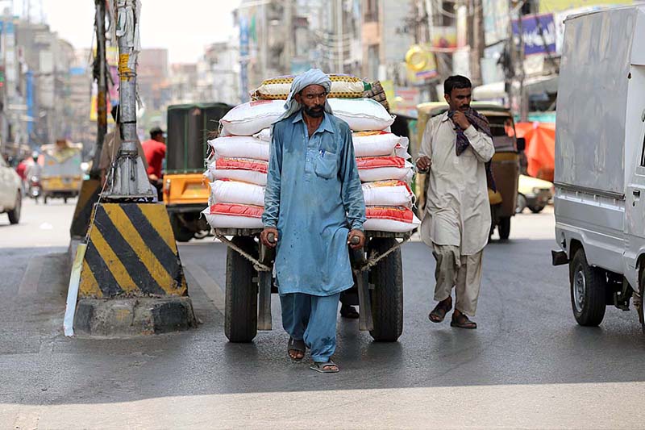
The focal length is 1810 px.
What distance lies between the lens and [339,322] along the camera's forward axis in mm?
14623

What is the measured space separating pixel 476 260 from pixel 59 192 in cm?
5450

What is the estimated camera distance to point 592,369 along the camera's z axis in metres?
11.0

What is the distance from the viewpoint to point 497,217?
28822 mm

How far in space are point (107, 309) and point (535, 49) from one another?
43.1m

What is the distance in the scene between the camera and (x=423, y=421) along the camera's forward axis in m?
8.93

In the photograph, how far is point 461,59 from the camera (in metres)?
74.5

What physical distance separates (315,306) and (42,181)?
5681 cm

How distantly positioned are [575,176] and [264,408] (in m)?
5.06

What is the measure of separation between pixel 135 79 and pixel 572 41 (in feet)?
11.4

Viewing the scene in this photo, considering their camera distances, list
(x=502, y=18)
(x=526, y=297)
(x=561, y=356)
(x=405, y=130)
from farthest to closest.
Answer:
1. (x=502, y=18)
2. (x=405, y=130)
3. (x=526, y=297)
4. (x=561, y=356)

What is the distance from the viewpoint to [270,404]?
9615 millimetres

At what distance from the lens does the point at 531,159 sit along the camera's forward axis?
157ft

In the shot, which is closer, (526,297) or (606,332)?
(606,332)

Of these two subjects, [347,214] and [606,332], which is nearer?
[347,214]

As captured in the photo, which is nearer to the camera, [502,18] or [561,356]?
[561,356]

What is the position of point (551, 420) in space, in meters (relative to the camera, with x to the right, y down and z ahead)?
(1.13, 1.01, 8.87)

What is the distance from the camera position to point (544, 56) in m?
55.2

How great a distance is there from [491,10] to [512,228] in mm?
31850

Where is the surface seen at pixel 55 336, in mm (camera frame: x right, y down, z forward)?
(-2022, 915, 13686)

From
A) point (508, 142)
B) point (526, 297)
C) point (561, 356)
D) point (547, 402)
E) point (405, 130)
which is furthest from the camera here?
point (405, 130)

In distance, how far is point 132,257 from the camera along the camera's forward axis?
13820 mm

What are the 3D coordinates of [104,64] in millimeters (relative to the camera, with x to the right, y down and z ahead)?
(-2872, -1986, 23825)
